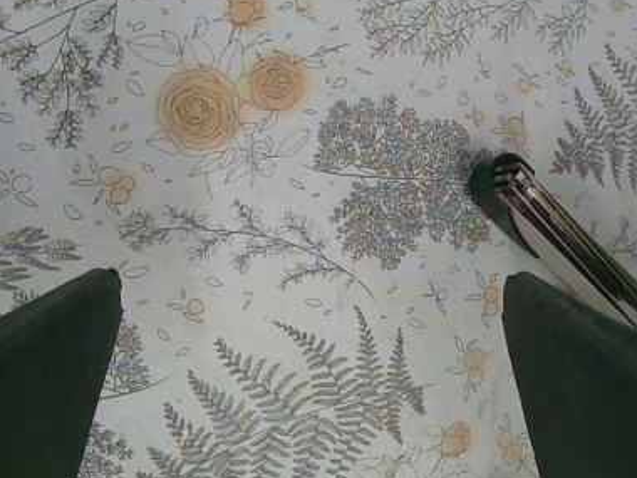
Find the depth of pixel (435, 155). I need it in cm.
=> It's roughly 34.8 cm from the lens.
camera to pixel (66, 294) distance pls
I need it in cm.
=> 12.4 cm or so.
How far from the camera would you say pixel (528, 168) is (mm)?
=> Close to 336 mm.
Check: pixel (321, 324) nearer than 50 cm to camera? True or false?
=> true
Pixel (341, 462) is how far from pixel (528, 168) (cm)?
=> It's about 17.8 cm.
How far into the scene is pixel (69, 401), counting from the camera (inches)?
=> Approximately 4.8 in.
